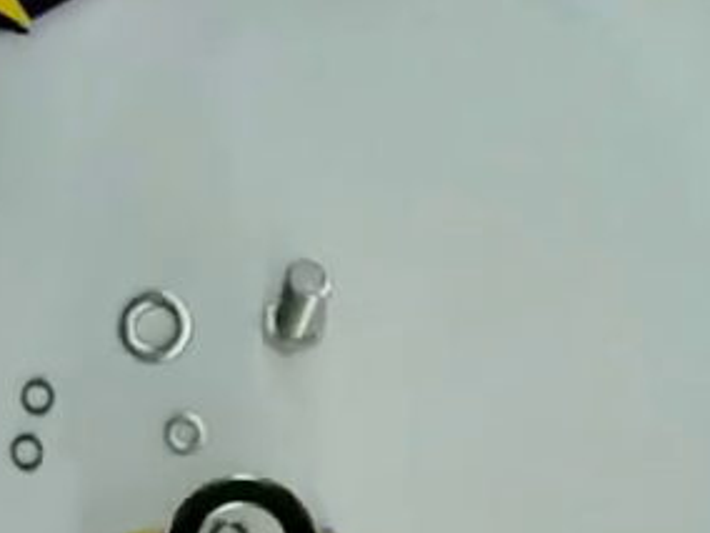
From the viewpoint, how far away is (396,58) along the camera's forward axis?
34.2 cm

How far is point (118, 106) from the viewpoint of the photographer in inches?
11.24

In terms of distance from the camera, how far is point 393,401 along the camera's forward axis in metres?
0.255

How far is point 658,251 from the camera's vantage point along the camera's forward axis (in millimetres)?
335

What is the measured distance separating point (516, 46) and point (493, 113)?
8.4 cm

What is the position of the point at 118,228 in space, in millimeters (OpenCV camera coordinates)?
(-122, -21, 257)

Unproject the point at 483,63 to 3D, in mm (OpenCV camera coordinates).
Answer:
(99, -145, 360)

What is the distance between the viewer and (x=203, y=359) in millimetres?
242

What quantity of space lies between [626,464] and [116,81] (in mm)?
386

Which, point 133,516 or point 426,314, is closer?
point 133,516

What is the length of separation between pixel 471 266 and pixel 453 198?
0.137 feet

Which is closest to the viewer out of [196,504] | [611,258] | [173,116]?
[196,504]

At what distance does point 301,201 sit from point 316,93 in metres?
0.078

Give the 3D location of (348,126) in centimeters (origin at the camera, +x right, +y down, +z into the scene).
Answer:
(-0.1, -8.3, 31.1)

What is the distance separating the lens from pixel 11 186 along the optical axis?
0.253 m

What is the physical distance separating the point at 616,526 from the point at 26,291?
0.355m

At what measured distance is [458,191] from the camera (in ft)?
1.016

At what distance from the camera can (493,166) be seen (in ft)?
1.062

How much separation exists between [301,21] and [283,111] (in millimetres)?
84

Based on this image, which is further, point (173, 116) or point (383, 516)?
point (173, 116)

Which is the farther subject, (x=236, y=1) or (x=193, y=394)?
(x=236, y=1)

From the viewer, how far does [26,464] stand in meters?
0.203

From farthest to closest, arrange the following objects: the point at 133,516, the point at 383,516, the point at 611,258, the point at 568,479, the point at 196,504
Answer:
1. the point at 611,258
2. the point at 568,479
3. the point at 383,516
4. the point at 133,516
5. the point at 196,504
